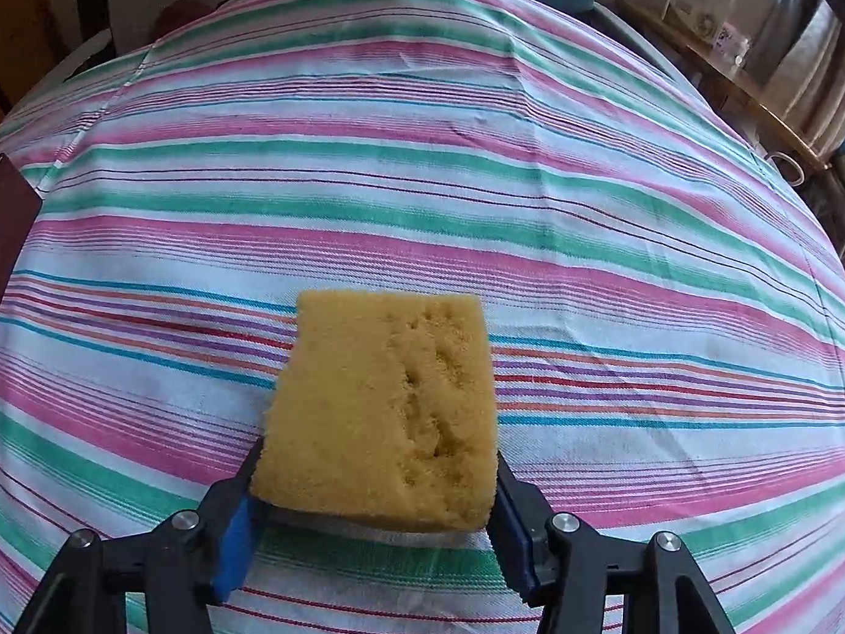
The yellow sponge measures 5.8 cm across.
